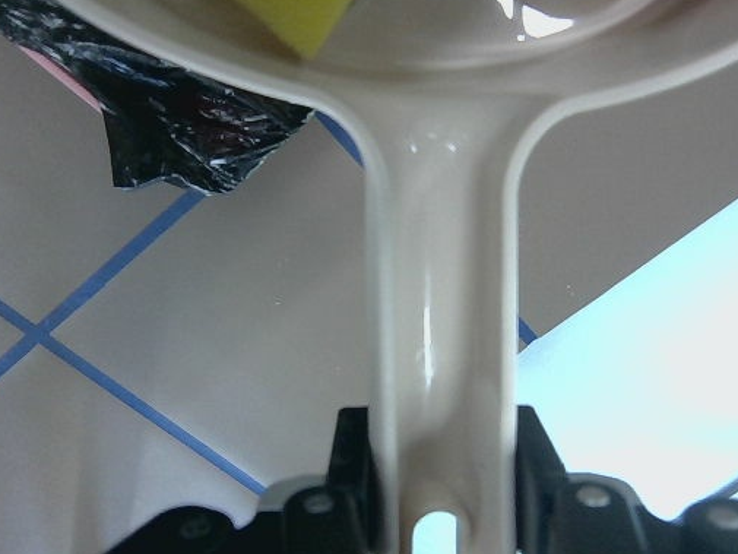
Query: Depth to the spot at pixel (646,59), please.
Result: 6.0 in
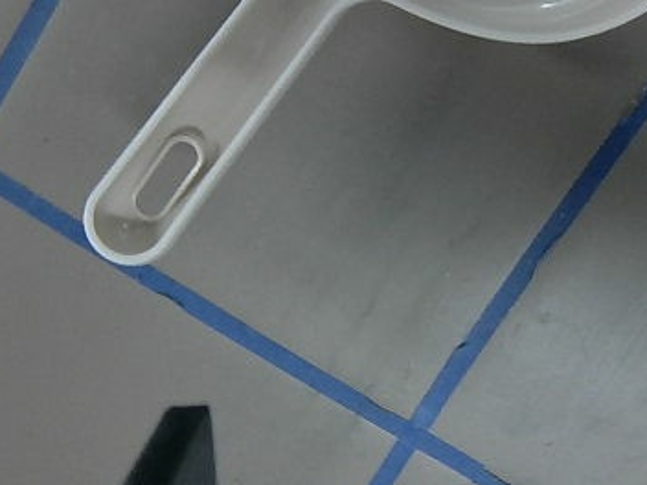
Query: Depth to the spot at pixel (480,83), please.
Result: 14.4 in
